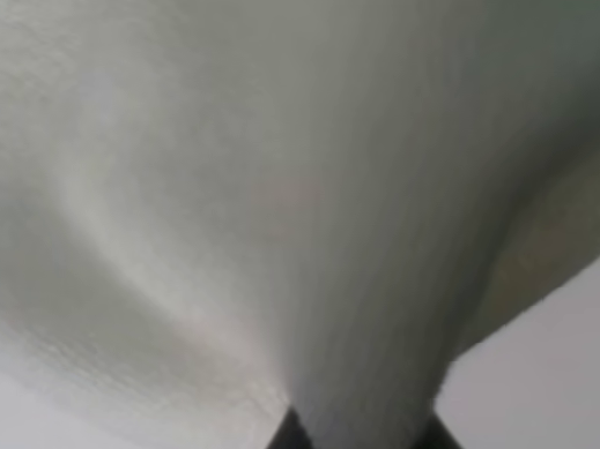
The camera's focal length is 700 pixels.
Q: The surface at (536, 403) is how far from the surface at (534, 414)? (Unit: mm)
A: 4 millimetres
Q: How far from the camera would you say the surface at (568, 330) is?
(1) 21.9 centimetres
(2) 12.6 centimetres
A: 1
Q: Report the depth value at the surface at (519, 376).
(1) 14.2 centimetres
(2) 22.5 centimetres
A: 2
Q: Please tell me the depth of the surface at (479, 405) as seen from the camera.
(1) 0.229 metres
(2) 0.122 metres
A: 1
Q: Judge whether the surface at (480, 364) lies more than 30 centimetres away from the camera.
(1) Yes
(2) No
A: 2
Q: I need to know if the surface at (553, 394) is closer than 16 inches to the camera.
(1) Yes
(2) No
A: 1
